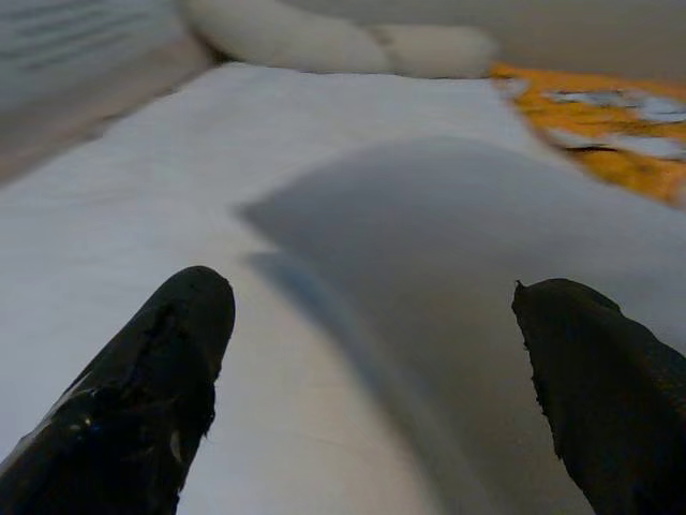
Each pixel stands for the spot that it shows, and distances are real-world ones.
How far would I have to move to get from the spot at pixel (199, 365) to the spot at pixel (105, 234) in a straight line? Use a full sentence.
The direct distance between the spot at pixel (199, 365) and the spot at pixel (105, 234) works out to 44.5 centimeters.

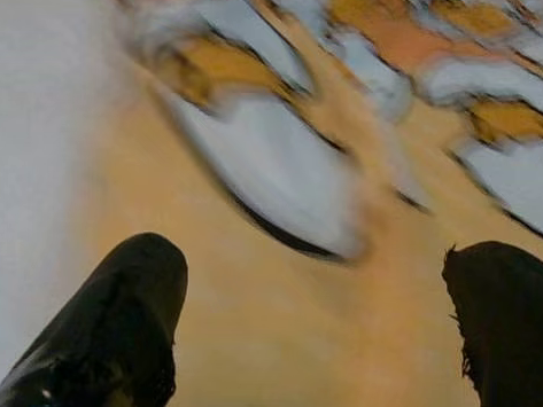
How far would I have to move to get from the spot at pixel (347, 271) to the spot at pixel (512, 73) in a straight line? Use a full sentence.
The direct distance between the spot at pixel (347, 271) and the spot at pixel (512, 73) works out to 37.3 centimeters.

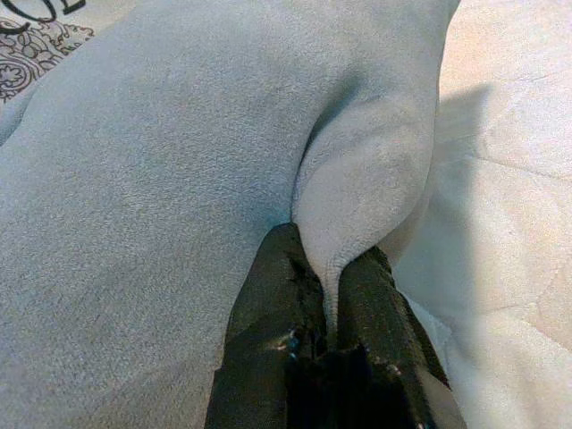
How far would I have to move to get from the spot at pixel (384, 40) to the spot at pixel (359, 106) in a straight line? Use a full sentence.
The direct distance between the spot at pixel (384, 40) and the spot at pixel (359, 106) works out to 3.7 centimeters.

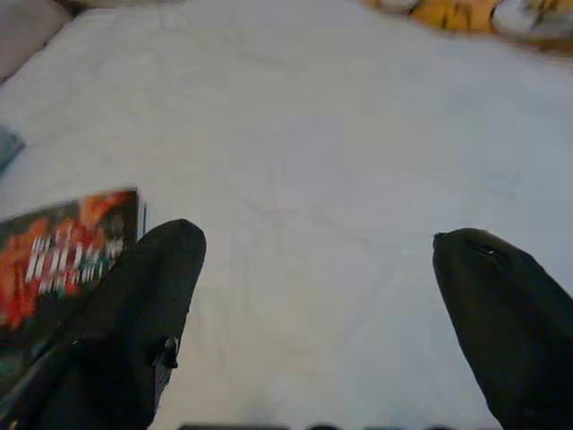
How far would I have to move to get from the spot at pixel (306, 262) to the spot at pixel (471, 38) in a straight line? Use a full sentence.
The direct distance between the spot at pixel (306, 262) and the spot at pixel (471, 38) works out to 54.7 centimeters.

